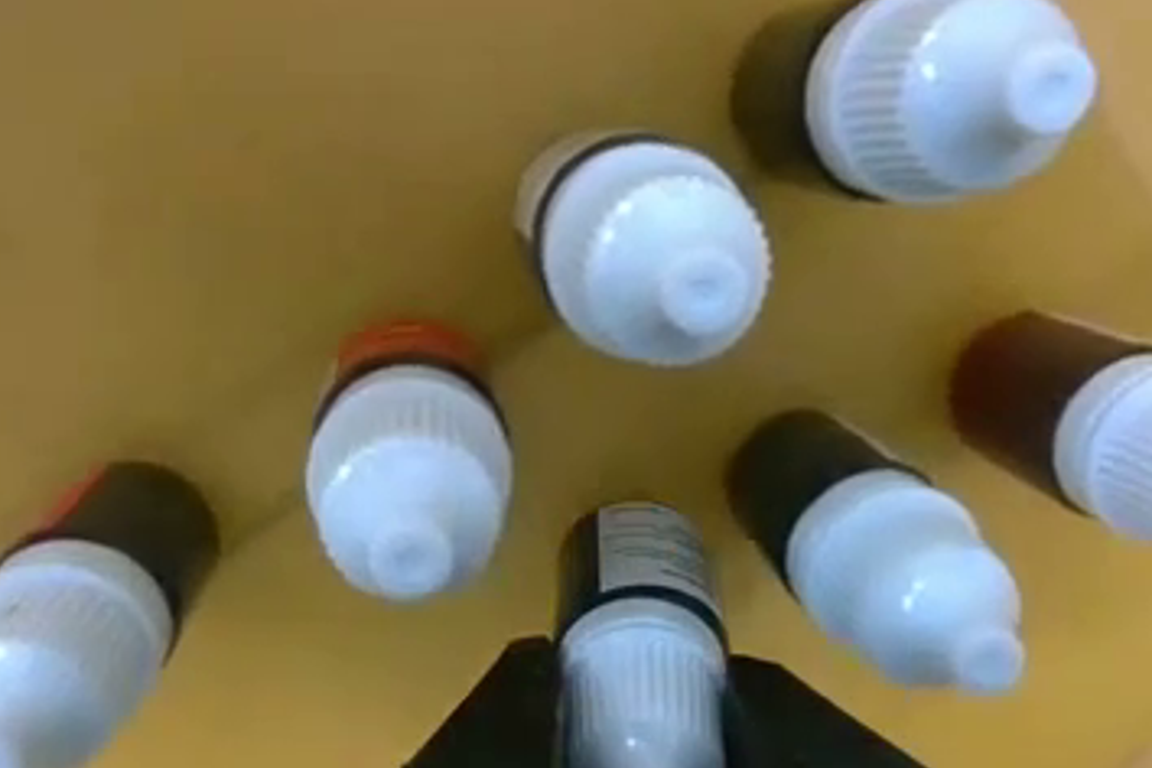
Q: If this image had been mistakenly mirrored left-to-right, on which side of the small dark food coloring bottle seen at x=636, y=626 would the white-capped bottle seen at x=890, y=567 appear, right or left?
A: left
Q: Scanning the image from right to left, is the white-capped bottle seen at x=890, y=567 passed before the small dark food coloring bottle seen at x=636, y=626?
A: yes
